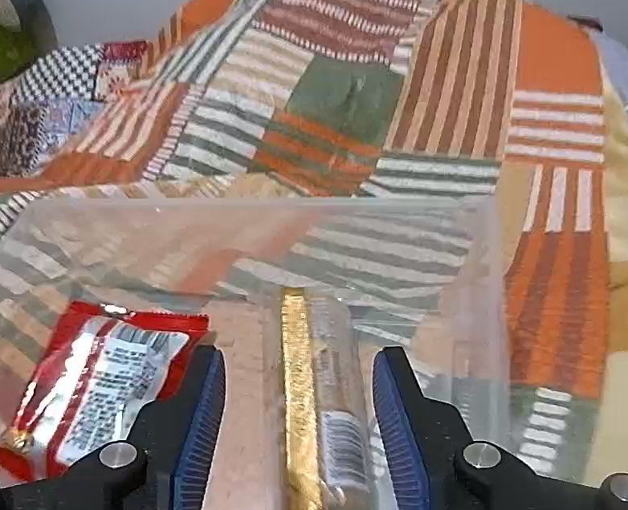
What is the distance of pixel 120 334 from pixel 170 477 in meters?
0.180

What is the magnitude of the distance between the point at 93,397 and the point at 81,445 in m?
0.026

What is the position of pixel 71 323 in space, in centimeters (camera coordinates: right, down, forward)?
(-13.1, 3.8, 24.5)

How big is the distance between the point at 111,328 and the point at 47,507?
7.22 inches

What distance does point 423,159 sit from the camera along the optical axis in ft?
1.562

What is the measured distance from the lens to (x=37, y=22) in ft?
4.737

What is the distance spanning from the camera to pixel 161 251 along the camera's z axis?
31.1 centimetres

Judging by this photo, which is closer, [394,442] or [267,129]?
[394,442]

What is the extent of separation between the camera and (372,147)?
0.498 m

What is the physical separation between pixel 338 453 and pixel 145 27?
5.423 ft

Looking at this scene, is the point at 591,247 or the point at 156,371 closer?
the point at 156,371

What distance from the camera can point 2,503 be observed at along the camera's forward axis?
6.2 centimetres

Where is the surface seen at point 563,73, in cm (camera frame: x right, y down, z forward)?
(27.2, -19.4, 46.5)

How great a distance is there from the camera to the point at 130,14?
4.726ft

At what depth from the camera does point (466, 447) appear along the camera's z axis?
7.9 centimetres

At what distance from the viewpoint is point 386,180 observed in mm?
469

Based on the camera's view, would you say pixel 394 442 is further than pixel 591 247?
No

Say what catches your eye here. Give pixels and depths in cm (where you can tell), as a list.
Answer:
- clear plastic box [246,212]
- red snack packet [109,377]: 22.1 cm
